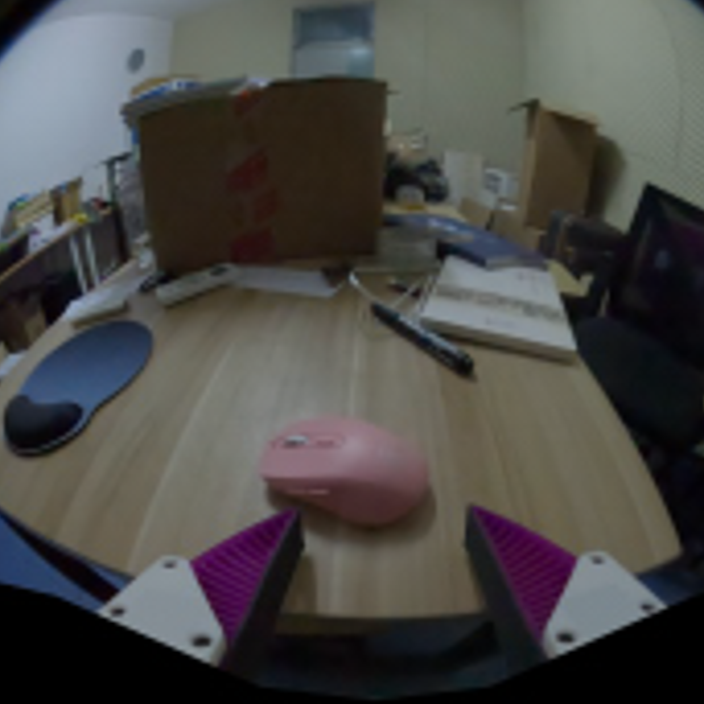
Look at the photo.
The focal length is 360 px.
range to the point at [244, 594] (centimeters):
9
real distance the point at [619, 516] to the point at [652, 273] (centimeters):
115
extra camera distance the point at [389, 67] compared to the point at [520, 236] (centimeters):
82
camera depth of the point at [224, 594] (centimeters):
9
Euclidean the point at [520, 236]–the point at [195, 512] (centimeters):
225
